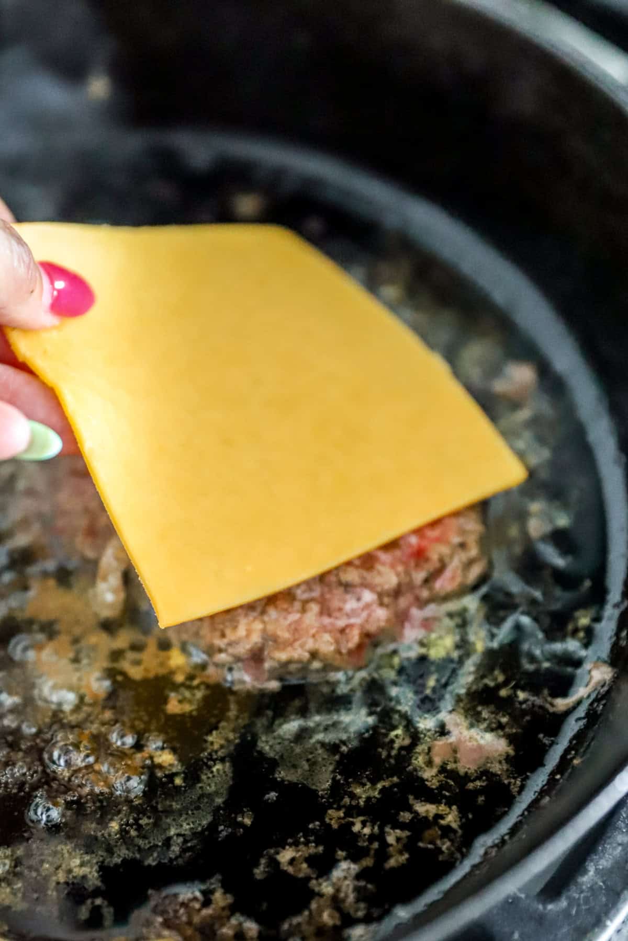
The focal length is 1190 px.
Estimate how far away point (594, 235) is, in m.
0.265
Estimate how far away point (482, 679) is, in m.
0.234
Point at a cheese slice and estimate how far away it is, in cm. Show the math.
Position in the image: (250, 408)
Endpoints: (21, 230), (446, 513)
Size in the image = √((446 − 21)² + (513 − 230)²) = 511 px
Actual size ≈ 10.5 cm
Depth = focal length × actual size / size in the image = 1190 × 10.5 / 511 = 24.5 cm
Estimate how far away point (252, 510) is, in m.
0.238
